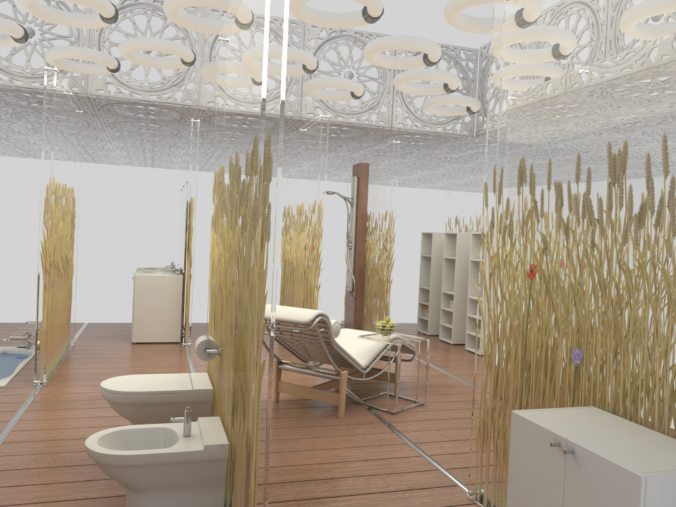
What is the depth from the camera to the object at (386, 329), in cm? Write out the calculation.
Edge pixels: (375, 327), (395, 327)
Actual size parallel to the image plane: about 16.0 cm
Size in pixels = 395 - 375 = 20 px
Focal length: about 590 px
Depth = focal length * actual size / size in pixels = 590 * 16.0 / 20 = 472.0 cm
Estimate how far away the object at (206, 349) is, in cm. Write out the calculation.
Edge pixels: (199, 336), (213, 359)
Actual size parallel to the image plane: about 14.1 cm
Size in pixels = sqrt((213 - 199)^2 + (359 - 336)^2) = 27 px
Depth = focal length * actual size / size in pixels = 590 * 14.1 / 27 = 308.1 cm
